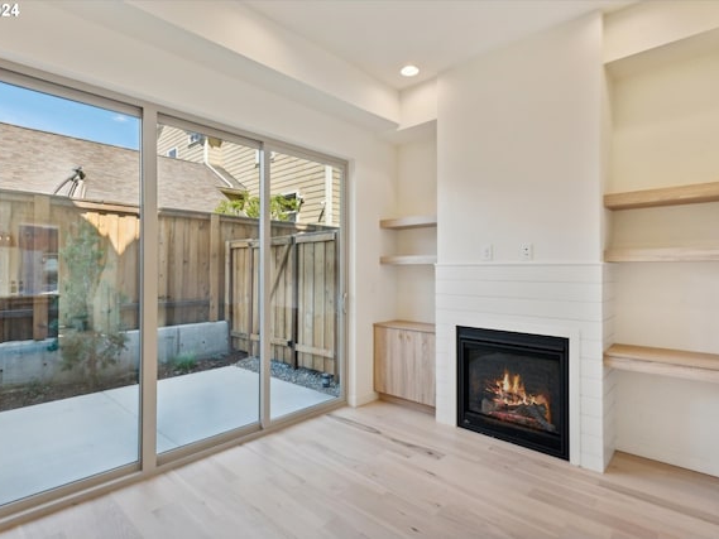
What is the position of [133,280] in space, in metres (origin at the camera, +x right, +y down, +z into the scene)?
(-1.49, 0.07, 2.66)

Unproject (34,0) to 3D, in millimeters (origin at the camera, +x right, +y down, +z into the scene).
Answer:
(-1726, -1431, 2150)

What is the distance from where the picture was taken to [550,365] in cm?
297

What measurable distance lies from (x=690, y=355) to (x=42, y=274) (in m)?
4.11

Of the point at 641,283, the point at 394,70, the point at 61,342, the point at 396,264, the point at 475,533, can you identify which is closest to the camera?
the point at 475,533

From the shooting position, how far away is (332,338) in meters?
3.99

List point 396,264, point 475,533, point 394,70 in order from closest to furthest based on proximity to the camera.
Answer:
point 475,533, point 394,70, point 396,264

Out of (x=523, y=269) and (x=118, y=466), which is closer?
(x=118, y=466)

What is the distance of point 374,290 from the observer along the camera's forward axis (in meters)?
4.19

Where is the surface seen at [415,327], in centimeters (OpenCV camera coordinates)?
(55, 57, 391)

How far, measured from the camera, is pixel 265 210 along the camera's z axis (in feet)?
11.0

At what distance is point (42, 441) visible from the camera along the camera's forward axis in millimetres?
2411

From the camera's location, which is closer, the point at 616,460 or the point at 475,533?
the point at 475,533

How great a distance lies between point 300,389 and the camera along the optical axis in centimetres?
376

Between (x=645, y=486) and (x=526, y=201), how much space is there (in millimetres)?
2055

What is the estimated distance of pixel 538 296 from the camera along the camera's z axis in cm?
299

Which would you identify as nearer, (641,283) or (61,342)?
(61,342)

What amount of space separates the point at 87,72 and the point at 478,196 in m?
2.81

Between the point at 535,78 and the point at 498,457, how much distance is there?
112 inches

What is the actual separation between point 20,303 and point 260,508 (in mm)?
1789

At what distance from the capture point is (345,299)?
3995 millimetres

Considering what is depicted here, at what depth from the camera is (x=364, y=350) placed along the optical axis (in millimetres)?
4078

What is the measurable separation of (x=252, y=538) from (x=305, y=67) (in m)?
3.11
